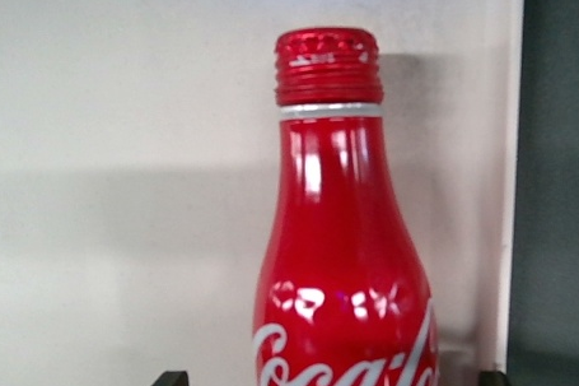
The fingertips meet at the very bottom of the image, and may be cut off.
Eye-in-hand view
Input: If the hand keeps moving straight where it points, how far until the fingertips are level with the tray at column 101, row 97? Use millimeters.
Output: 38 mm.
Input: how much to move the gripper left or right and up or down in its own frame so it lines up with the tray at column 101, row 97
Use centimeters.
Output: 8.7 cm to the left, 9.2 cm up.
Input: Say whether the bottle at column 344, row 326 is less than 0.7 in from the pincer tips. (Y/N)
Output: N.
